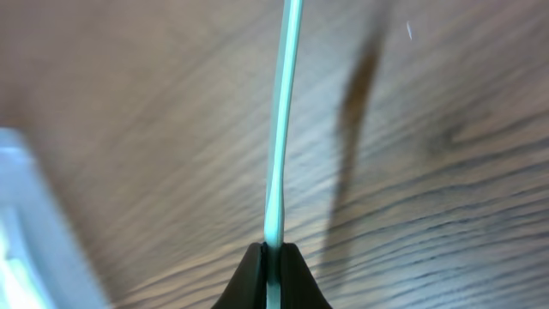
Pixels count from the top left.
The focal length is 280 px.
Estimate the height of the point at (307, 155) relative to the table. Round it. about 0.00 m
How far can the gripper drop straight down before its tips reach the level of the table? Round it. about 0.08 m
